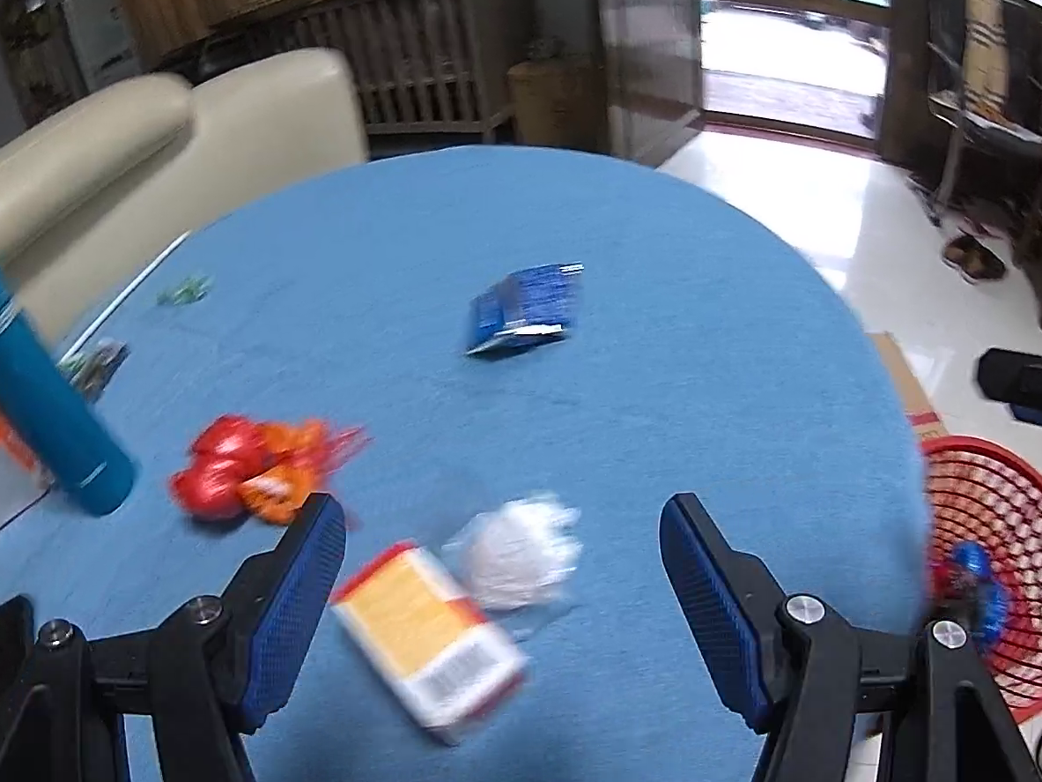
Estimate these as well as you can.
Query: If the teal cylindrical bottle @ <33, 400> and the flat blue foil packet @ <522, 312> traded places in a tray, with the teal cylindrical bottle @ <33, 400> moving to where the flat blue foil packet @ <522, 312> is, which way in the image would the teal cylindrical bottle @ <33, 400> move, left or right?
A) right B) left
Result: A) right
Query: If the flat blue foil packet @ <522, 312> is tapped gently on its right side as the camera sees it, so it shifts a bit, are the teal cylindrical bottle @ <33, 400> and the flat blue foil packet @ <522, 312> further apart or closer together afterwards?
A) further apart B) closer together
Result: B) closer together
